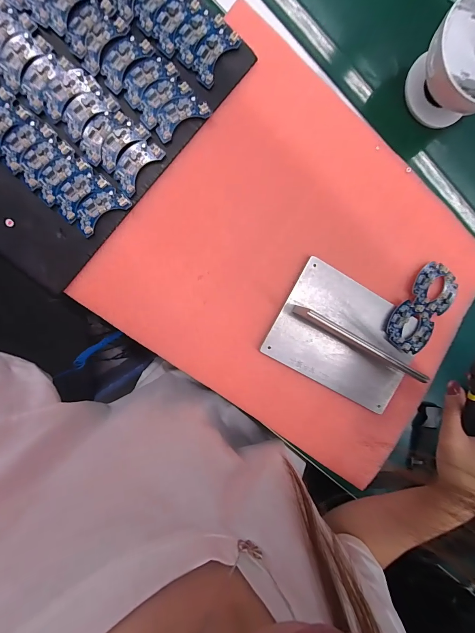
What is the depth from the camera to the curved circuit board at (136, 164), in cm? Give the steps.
Edges: (157, 145), (121, 189)
True size parallel to the image plane ≈ 6.5 cm
Size in pixels = √((157 − 121)² + (189 − 145)²) = 57 px
Focal length ≈ 290 px
Depth = focal length × true size ÷ size in pixels = 290 × 6.5 ÷ 57 = 33.1 cm
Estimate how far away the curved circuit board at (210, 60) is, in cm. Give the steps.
Edges: (233, 30), (198, 80)
True size parallel to the image plane ≈ 6.9 cm
Size in pixels = √((233 − 198)² + (80 − 30)²) = 61 px
Depth = focal length × true size ÷ size in pixels = 290 × 6.9 ÷ 61 = 32.8 cm
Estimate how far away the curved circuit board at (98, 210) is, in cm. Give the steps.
Edges: (77, 225), (122, 193)
True size parallel to the image plane ≈ 6.4 cm
Size in pixels = √((122 − 77)² + (225 − 193)²) = 55 px
Depth = focal length × true size ÷ size in pixels = 290 × 6.4 ÷ 55 = 33.7 cm
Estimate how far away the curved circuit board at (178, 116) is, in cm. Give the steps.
Edges: (156, 133), (205, 102)
True size parallel to the image plane ≈ 6.7 cm
Size in pixels = √((205 − 156)² + (133 − 102)²) = 58 px
Depth = focal length × true size ÷ size in pixels = 290 × 6.7 ÷ 58 = 33.5 cm
